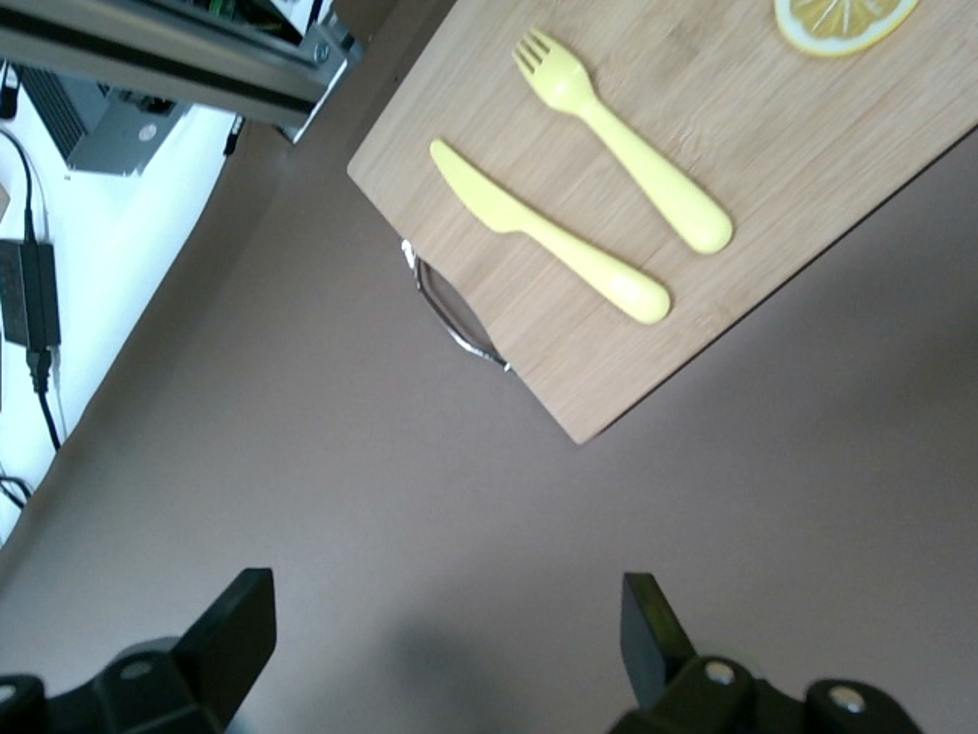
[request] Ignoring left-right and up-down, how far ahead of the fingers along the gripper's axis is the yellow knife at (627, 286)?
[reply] 6.4 in
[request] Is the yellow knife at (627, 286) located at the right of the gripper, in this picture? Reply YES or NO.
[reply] YES
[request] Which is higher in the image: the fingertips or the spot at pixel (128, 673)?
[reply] the fingertips
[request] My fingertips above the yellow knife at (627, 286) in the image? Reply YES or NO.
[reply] NO
